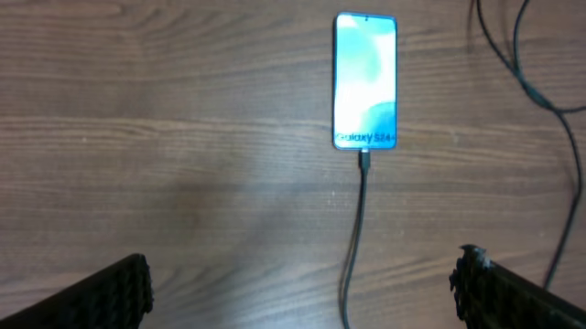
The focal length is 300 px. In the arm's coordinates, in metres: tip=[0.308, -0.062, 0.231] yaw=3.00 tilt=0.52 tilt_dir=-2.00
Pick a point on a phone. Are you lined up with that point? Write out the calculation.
Phone: pixel (364, 39)
Spot straight below the gripper: (258, 203)
Gap right in the picture ≈ 0.120 m
Gap up in the picture ≈ 0.192 m
Picture right, in the arm's axes = (cos(yaw), sin(yaw)) = (cos(3.00), sin(3.00)) = (-0.990, 0.141)
Picture up, in the arm's axes = (-sin(yaw), cos(yaw)) = (-0.141, -0.990)
Move = gap right * picture right + gap up * picture up = 0.120 * (-0.990, 0.141) + 0.192 * (-0.141, -0.990) = (-0.146, -0.173) m
Target = tip + move = (0.308, -0.062) + (-0.146, -0.173) = (0.162, -0.235) m
Distance to move = sqrt((-0.146)^2 + (-0.173)^2) = 0.226 m
Lined up (within 0.02 m)? 0.226 >= 0.02, so no
